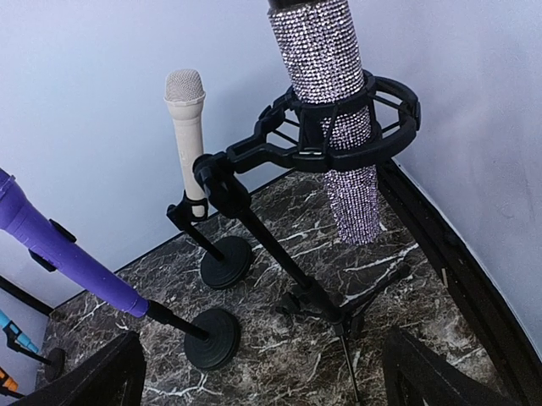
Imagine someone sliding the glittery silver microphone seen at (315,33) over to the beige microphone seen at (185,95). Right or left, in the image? Left.
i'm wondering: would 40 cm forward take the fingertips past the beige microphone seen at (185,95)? Yes.
